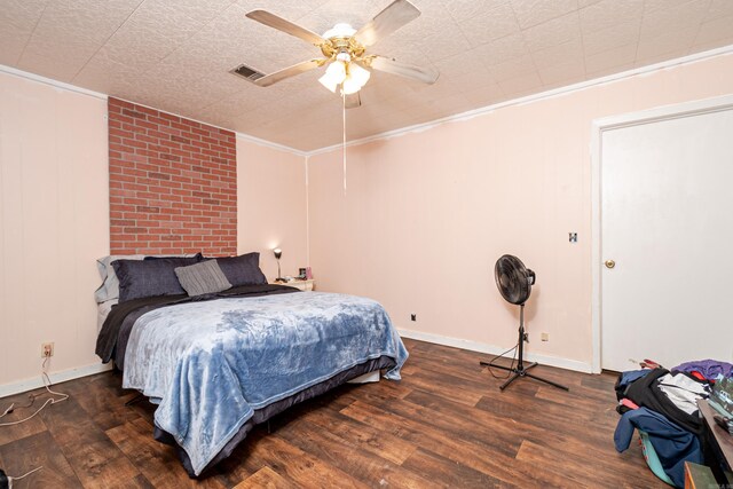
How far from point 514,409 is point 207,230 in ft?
11.3

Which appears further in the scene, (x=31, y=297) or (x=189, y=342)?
(x=31, y=297)

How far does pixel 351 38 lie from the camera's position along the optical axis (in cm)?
183

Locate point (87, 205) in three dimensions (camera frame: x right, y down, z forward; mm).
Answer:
(-2453, -343, 2898)

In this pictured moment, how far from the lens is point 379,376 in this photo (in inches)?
108

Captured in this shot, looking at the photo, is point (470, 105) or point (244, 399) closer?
point (244, 399)

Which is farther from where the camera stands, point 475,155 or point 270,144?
point 270,144

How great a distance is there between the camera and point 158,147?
3348 millimetres

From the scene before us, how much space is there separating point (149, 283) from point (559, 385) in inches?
136

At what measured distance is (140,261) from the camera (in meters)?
2.95

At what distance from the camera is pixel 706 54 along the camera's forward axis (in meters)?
2.37

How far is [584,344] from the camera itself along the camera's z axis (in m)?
2.87

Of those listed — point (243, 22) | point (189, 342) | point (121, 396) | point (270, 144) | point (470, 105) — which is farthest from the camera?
point (270, 144)

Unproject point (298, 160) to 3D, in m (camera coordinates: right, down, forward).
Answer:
(-1.00, -1.22, 4.82)

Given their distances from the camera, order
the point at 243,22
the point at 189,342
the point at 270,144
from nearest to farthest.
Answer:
the point at 189,342, the point at 243,22, the point at 270,144

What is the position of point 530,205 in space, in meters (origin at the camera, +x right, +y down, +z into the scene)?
(1.56, -0.37, 3.13)

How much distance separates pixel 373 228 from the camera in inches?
168

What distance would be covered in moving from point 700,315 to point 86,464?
406cm

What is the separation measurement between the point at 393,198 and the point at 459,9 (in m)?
2.30

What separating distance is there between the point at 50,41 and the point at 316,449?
3.09 meters

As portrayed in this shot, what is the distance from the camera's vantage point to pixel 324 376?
2.21m

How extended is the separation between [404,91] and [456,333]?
2512 mm

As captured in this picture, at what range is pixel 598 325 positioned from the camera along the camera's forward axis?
281 centimetres
